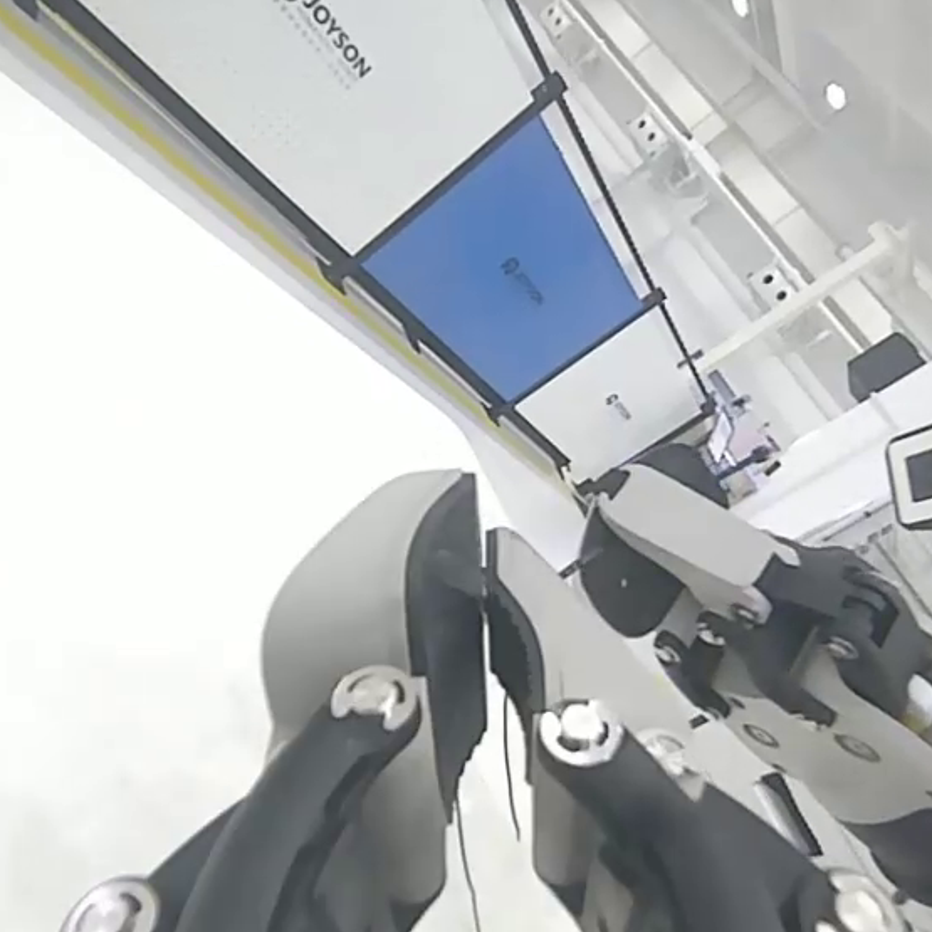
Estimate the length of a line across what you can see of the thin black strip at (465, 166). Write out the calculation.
True size: about 70.3 cm
Endpoints: (365, 259), (562, 79)
Apparent size = sqrt((562 - 365)^2 + (259 - 79)^2) = 267 px
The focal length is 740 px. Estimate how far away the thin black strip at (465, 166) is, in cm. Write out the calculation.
Depth = focal length * true size / apparent size = 740 * 70.3 / 267 = 194.8 cm
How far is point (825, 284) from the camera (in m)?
4.354
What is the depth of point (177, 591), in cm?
28.3
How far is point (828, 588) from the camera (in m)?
0.183
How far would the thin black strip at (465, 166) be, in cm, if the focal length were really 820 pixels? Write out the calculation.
Depth = focal length * true size / apparent size = 820 * 70.3 / 267 = 215.9 cm
